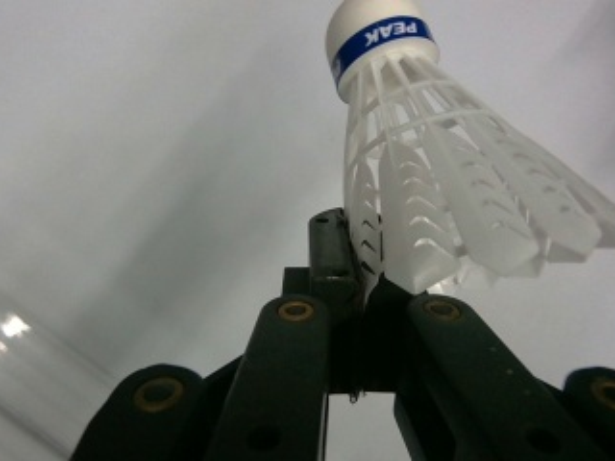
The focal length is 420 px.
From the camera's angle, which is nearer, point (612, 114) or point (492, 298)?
point (492, 298)

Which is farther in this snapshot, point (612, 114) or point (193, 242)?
point (612, 114)

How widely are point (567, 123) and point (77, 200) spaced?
0.303m

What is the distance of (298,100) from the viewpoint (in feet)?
0.820

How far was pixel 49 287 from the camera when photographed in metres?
0.224

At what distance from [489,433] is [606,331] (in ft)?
0.886

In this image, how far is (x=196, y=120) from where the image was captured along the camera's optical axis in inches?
9.51

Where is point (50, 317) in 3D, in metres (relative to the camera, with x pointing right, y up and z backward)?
(-0.138, -0.047, -0.223)

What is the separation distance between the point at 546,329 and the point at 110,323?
10.07 inches

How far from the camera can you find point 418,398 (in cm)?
7.3

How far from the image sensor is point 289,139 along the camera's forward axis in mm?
247

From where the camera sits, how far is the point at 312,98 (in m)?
0.251

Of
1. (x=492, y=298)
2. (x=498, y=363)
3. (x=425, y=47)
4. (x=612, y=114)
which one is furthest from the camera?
(x=612, y=114)

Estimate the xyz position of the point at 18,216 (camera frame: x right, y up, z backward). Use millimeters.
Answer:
(-158, 8, -225)

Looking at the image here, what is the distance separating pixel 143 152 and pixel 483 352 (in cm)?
21.9

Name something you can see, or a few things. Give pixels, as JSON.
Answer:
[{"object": "shuttlecock", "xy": [437, 183]}]

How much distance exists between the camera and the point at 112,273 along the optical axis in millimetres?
228

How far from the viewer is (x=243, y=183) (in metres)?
0.242
